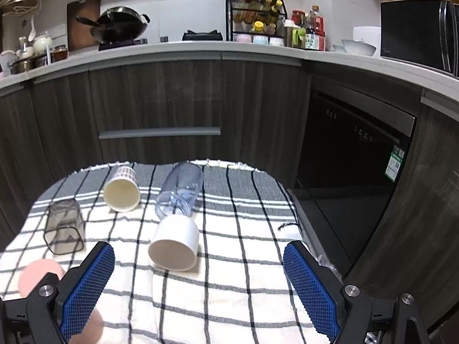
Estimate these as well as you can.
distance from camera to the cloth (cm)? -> about 22.7 centimeters
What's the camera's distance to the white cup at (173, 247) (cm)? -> about 28.8 centimeters
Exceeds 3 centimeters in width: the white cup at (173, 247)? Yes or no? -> yes
